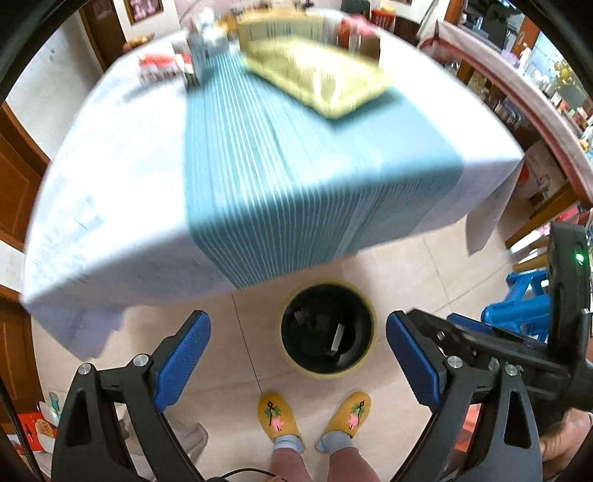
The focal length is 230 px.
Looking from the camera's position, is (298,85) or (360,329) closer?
(298,85)

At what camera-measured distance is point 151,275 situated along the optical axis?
14.8 cm

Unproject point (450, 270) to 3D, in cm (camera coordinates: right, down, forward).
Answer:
(63.8, 8.0, 77.8)

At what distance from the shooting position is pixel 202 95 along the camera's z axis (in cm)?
17.6

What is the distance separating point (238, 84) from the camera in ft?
0.596

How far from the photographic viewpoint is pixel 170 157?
146 mm

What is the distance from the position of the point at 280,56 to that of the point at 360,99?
0.095 metres

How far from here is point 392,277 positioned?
0.767 m

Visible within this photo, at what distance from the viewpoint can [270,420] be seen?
22.04 inches

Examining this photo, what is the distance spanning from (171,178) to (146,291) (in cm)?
10.1

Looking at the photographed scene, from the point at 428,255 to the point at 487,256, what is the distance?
393mm

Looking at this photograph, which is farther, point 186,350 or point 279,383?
point 279,383

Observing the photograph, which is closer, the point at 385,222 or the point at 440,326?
the point at 440,326

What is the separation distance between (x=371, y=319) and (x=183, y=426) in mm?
727

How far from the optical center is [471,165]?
16.1cm

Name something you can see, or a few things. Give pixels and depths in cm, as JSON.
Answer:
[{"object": "bin", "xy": [328, 330], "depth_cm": 66.2}, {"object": "yellow bag", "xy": [315, 78], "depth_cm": 15.6}, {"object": "table", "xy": [111, 193], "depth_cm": 13.5}, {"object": "slippers", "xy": [278, 417], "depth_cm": 56.5}]

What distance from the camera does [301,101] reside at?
165mm

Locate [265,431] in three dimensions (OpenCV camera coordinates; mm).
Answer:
(-99, 590, 570)
